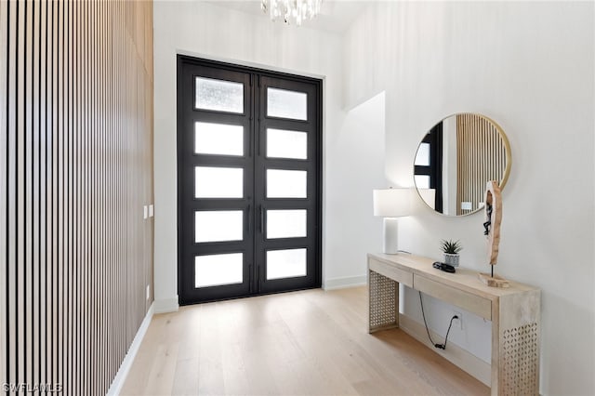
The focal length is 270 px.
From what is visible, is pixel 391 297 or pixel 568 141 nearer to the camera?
pixel 568 141

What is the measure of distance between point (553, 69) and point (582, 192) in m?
0.72

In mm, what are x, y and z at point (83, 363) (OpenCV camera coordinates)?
(-1011, 783, 1255)

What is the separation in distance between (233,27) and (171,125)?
56.0 inches

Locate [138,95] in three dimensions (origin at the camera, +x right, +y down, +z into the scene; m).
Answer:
(-1.37, -0.89, 2.30)

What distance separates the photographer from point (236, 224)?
133 inches

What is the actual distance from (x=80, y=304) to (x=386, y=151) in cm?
270

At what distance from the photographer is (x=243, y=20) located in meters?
3.25

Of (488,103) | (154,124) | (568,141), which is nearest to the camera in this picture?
(568,141)

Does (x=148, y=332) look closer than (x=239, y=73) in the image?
Yes

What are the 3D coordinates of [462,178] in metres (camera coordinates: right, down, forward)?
(1.29, -0.15, 2.08)

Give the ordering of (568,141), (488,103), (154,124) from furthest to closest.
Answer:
(154,124) → (488,103) → (568,141)

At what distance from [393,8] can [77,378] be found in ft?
12.4

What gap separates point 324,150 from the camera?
3680mm

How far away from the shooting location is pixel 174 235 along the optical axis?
9.79ft

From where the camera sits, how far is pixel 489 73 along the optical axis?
1.86m

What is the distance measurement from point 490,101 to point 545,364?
1675 mm

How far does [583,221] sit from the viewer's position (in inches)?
55.2

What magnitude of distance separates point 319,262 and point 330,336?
138cm

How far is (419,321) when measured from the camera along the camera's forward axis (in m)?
2.43

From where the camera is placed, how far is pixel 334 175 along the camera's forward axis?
3.71 meters

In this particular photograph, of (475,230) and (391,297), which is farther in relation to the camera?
(391,297)

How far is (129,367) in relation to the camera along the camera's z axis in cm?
194
